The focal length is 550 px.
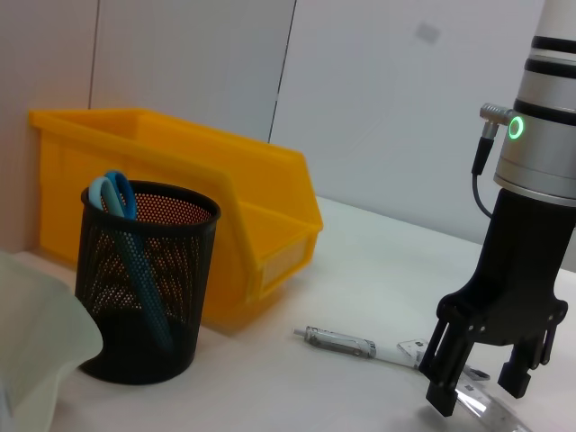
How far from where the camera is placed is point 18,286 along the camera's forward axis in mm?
320

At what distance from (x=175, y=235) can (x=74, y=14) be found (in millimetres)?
249

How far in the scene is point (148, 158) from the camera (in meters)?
0.398

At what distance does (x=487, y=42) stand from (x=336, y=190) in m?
0.291

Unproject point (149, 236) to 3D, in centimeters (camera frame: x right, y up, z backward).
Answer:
(-7.2, -1.0, -30.1)

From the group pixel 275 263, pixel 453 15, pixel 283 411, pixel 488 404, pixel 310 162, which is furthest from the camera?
pixel 310 162

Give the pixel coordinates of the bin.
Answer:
(243, 216)

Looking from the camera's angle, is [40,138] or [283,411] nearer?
[283,411]

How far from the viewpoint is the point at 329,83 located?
813mm

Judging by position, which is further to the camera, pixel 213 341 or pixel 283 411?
pixel 213 341

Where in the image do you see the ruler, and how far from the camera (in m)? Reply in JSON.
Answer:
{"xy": [491, 412], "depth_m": 0.368}

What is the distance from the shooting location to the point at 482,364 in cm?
44.0

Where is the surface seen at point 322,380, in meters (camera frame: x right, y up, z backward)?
(0.028, -0.110, -0.373)

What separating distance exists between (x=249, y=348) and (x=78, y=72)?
275 mm

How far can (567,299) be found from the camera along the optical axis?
24.73 inches

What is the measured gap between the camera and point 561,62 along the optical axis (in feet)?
0.869

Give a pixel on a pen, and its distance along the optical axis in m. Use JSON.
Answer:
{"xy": [345, 342], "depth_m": 0.414}

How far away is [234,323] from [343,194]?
0.458 m

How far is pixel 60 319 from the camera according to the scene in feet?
0.949

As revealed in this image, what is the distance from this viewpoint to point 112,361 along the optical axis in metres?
0.325
